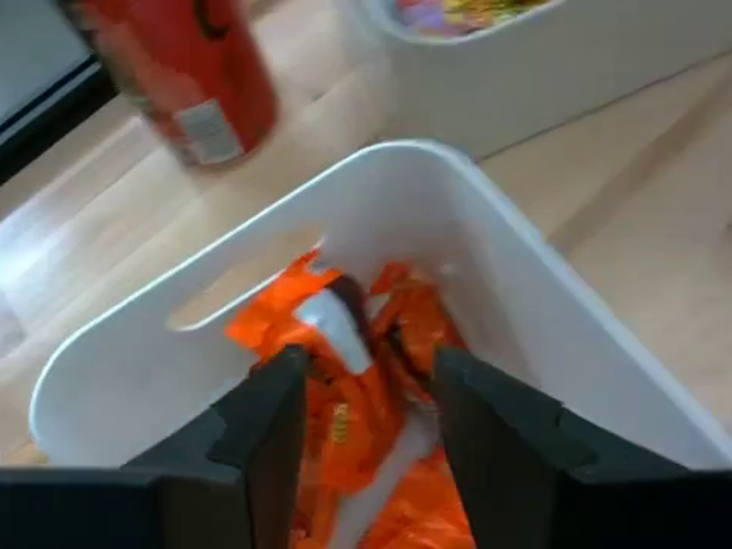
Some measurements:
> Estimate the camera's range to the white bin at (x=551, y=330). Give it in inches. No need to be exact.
About 6 inches from the camera.
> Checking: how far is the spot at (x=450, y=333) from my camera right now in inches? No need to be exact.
The camera is 7 inches from the spot at (x=450, y=333).
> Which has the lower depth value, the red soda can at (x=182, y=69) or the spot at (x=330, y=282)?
The spot at (x=330, y=282) is in front.
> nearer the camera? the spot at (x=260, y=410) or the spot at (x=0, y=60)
Pretty sure it's the spot at (x=260, y=410).
